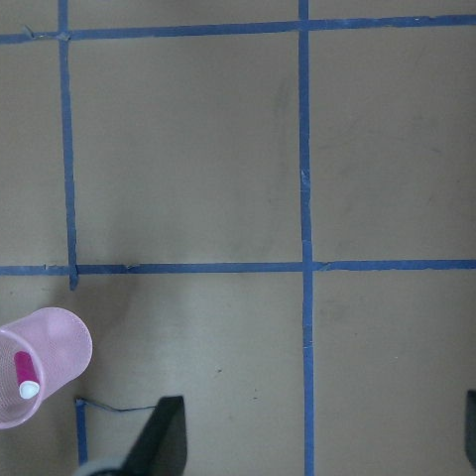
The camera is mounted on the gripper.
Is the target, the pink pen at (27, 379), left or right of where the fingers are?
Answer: Left.
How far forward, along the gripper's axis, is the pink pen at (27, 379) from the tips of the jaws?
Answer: Approximately 235 millimeters.
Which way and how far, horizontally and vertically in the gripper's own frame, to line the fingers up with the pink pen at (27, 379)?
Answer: Left by 242 millimeters, down by 93 millimeters.
